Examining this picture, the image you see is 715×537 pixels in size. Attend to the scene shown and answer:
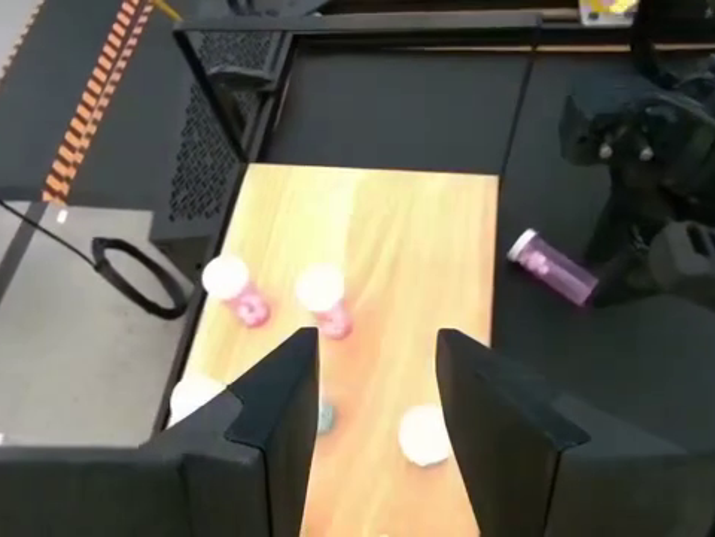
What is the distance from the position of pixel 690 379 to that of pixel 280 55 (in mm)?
446

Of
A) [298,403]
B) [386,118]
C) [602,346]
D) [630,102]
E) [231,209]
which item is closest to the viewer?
[298,403]

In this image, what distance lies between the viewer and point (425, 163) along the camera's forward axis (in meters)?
0.428

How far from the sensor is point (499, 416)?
7.4 centimetres

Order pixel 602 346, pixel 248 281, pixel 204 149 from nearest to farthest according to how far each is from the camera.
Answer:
pixel 248 281
pixel 602 346
pixel 204 149

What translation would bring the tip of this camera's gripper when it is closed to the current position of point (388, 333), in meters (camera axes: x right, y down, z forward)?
(0.015, 0.022, 0.205)

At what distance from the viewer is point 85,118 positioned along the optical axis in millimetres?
1698

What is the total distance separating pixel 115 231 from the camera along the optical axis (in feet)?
4.831

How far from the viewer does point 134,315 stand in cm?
133.4

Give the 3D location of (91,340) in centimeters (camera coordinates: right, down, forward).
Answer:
(-75.0, 20.4, 131.6)

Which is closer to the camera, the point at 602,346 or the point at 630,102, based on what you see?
the point at 630,102

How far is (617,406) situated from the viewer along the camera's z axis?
1.060ft

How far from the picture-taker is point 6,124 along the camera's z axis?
68.42 inches

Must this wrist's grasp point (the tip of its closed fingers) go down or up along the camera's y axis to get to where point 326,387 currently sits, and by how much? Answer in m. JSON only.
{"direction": "down", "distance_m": 0.054}

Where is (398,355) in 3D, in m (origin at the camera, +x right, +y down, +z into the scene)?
(0.025, 0.055, 0.306)

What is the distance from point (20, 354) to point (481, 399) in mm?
1605

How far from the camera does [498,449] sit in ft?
0.248

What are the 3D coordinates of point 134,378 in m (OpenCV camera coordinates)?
(-0.595, 0.292, 1.253)

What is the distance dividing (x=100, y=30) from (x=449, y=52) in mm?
1983

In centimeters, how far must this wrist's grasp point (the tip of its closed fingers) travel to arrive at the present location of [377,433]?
19.1

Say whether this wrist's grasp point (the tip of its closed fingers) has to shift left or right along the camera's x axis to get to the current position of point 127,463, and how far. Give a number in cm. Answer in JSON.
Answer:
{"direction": "left", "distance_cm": 2.1}

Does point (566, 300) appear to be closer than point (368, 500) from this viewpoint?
No

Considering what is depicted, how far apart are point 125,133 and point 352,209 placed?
1.570 m

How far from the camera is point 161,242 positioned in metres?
0.769

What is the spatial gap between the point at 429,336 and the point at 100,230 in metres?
1.459

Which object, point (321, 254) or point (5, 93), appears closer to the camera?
point (321, 254)

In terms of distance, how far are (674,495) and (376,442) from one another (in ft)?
0.837
